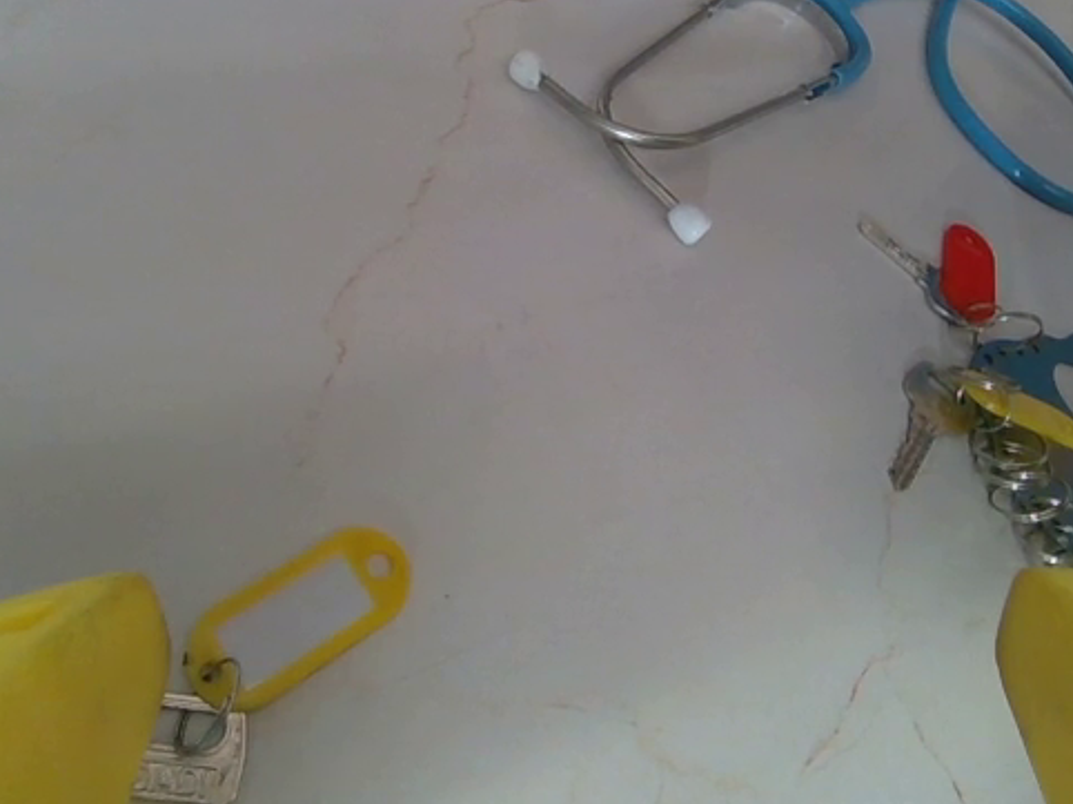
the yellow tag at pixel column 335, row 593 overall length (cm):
4.9
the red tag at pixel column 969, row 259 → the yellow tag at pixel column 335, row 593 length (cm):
25.9
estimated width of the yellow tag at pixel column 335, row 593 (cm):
2.2
